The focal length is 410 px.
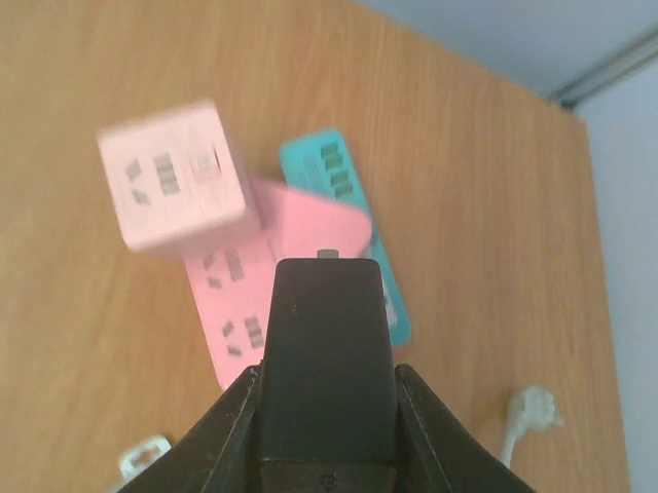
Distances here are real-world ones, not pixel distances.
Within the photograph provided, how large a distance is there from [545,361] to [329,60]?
347 mm

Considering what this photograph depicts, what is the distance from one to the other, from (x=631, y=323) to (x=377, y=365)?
0.471 m

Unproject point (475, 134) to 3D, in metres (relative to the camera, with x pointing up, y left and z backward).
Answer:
(0.116, -0.158, -0.426)

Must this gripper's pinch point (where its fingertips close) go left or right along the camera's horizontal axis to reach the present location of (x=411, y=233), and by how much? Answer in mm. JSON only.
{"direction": "right", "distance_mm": 74}

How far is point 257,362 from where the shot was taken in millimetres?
231

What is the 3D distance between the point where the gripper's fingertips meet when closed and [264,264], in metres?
0.151

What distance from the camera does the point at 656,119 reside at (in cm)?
45.3

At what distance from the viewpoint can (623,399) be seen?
1.348 ft

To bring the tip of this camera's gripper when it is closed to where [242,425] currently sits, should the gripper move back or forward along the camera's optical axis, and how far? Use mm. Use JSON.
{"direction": "back", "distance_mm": 30}

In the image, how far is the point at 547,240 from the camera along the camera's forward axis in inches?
16.92

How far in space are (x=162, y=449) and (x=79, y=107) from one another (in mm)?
223

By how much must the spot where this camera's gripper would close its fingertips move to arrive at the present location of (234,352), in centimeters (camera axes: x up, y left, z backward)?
(-2.9, 5.3, -13.6)

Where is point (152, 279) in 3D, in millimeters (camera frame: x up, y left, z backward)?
(-23, 110, -257)

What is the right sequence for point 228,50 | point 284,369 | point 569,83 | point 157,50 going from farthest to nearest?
1. point 569,83
2. point 228,50
3. point 157,50
4. point 284,369

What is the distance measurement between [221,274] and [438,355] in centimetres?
19.4

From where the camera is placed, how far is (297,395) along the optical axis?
0.074m

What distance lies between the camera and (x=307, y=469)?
63 millimetres

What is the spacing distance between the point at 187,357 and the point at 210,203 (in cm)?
11.6

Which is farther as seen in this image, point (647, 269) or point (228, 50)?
point (647, 269)

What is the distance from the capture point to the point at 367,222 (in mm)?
248

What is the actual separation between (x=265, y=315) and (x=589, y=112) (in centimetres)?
53.5

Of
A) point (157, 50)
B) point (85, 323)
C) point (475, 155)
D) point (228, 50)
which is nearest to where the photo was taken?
point (85, 323)

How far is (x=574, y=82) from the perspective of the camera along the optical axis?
53.9 centimetres

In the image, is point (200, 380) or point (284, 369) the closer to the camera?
point (284, 369)

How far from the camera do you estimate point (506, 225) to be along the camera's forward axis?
0.409 metres

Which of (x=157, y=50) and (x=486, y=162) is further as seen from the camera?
(x=486, y=162)

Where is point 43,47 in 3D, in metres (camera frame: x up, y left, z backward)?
(0.131, 0.188, -0.267)
